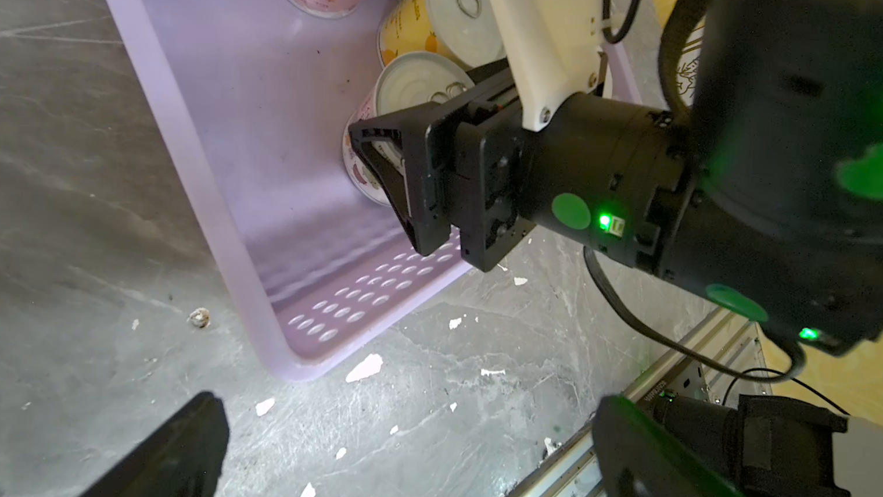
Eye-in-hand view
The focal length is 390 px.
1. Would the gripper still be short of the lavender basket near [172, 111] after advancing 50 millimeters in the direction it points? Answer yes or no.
Yes
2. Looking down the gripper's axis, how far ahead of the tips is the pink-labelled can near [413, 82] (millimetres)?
Roughly 172 millimeters
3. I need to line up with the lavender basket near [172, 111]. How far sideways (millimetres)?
Left 84 millimeters
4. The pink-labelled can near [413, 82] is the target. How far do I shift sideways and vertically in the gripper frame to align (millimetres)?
Right 6 millimeters / up 39 millimeters
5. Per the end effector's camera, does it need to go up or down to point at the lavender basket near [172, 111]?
Up
